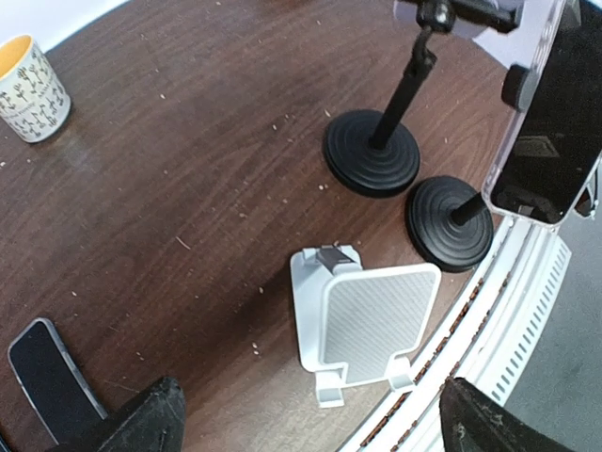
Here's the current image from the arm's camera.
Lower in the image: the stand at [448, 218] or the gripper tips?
The gripper tips.
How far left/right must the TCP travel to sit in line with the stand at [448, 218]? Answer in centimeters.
14.5 cm to the right.
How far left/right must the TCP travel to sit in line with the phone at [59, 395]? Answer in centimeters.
24.3 cm to the left.
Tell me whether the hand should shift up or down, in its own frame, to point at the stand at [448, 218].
Down.
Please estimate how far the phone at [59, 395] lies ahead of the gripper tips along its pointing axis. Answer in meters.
Around 0.066 m.
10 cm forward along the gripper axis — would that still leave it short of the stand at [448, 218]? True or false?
True.
